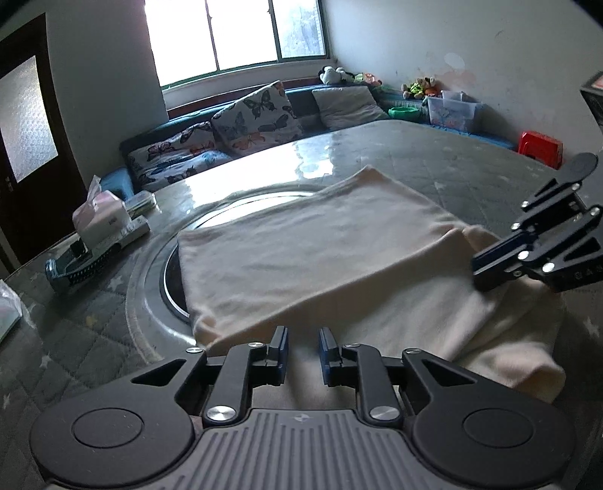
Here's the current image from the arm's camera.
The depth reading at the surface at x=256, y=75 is 93 in.
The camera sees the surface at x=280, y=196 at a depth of 15 in.
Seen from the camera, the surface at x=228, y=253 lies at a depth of 12 in.
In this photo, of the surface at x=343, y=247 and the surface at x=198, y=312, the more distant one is the surface at x=343, y=247.
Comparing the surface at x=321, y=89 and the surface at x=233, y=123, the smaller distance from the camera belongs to the surface at x=233, y=123.
